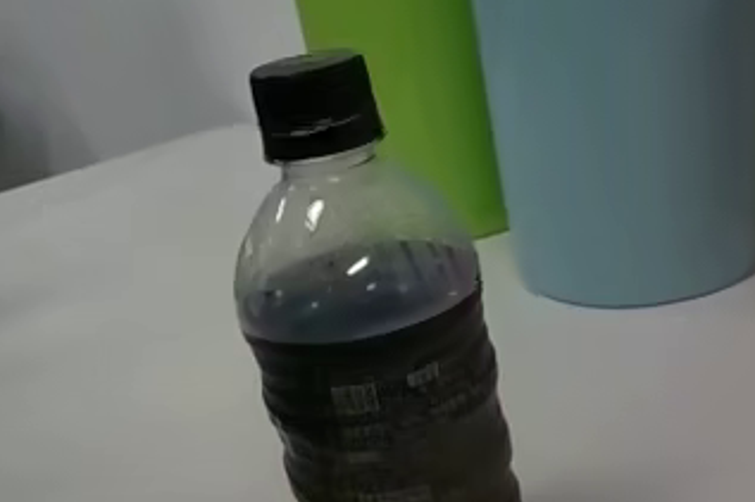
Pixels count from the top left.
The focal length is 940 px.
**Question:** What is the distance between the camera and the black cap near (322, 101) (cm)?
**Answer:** 22.9

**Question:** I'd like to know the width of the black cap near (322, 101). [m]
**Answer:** 0.030

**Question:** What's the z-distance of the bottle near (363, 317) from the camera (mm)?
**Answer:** 237

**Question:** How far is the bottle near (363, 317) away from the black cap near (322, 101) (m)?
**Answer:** 0.054

